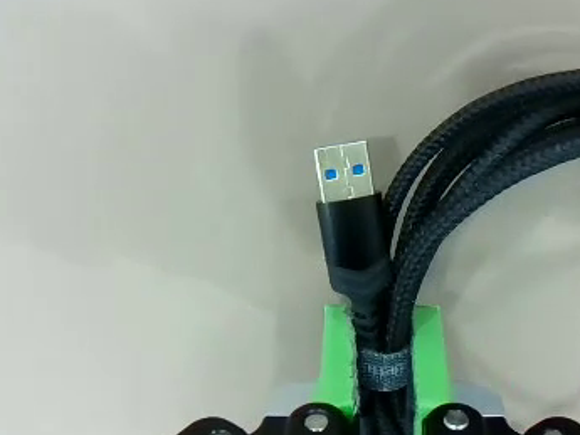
Width-wise, the silver USB plug comes in at 1.1cm.
The camera is separated from the silver USB plug by 12.7cm.
